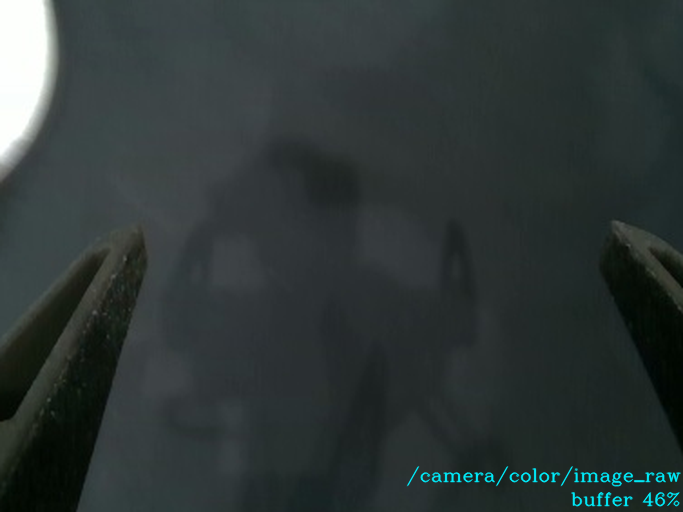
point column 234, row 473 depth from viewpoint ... 26 cm.
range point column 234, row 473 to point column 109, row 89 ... 17 cm.
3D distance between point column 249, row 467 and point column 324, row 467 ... 3 cm.
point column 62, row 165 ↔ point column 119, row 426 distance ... 11 cm.
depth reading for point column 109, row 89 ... 23 cm.
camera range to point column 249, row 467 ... 26 cm.
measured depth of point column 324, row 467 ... 26 cm.
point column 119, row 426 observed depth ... 25 cm.
